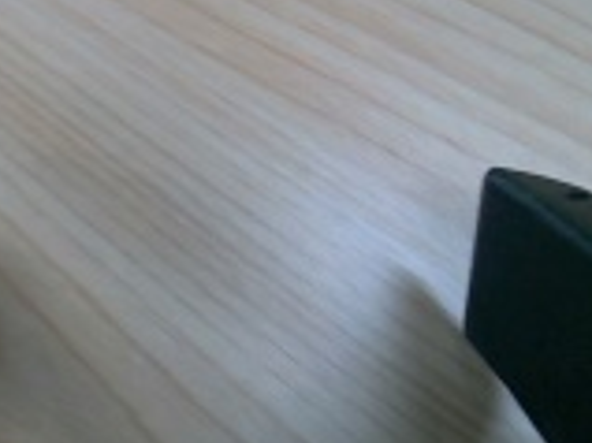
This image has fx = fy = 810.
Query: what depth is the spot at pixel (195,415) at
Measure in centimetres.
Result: 10.5 centimetres
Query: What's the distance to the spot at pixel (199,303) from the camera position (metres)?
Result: 0.111 metres
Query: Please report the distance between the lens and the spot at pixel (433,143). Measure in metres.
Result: 0.130 metres
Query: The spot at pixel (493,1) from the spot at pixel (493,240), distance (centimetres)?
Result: 6.4 centimetres
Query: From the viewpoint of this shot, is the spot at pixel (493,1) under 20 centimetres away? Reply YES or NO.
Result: YES
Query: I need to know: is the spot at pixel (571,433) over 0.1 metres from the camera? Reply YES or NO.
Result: NO
